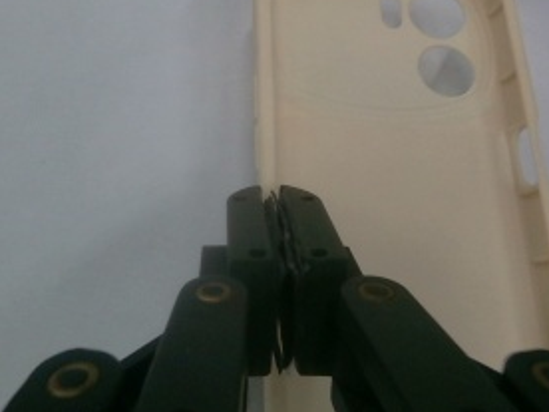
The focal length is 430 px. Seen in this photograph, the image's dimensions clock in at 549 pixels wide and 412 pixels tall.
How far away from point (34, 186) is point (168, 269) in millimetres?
45

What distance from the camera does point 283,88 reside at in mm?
120

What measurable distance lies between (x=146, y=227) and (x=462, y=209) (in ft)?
0.287

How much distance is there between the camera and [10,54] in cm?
12.8

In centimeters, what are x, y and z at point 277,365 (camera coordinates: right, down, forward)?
(0.0, 3.1, 8.6)

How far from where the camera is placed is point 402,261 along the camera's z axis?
0.114m

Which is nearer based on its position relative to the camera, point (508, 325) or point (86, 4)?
point (508, 325)

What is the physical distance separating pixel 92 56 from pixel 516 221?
0.135m

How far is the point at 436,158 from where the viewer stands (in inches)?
4.96

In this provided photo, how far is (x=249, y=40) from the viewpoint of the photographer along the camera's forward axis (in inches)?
5.89

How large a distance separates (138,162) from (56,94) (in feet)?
0.113

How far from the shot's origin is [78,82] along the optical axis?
13.1cm

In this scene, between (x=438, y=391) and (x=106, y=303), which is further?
(x=106, y=303)

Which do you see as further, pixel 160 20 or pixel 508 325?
pixel 160 20

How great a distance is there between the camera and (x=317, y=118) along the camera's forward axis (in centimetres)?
11.9

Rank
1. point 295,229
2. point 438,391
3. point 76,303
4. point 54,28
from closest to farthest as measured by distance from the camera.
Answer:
point 438,391
point 295,229
point 76,303
point 54,28

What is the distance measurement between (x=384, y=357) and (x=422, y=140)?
0.083 m

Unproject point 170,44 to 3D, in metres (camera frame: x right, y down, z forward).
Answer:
(-0.035, -0.055, 0.142)

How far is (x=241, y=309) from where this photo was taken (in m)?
0.067

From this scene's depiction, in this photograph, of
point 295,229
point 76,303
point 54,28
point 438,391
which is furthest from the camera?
point 54,28

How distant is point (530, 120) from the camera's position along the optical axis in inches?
4.88

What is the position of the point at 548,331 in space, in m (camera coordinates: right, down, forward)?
(0.064, 0.029, 0.109)

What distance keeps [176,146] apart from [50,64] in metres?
0.049
